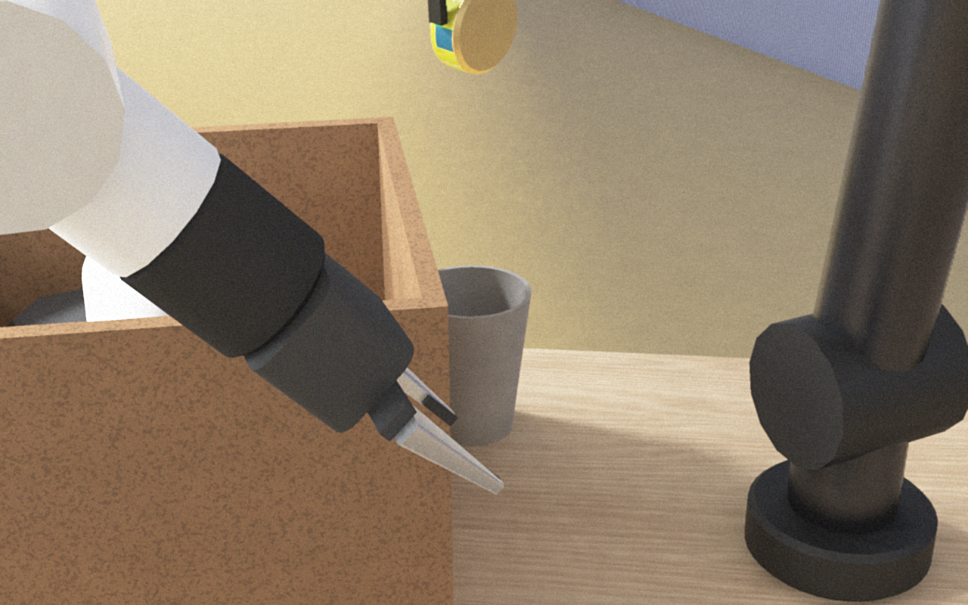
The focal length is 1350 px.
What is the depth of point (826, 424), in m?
0.76
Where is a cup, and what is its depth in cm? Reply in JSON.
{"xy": [484, 349], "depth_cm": 92.0}
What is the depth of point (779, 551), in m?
0.81
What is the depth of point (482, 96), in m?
3.88
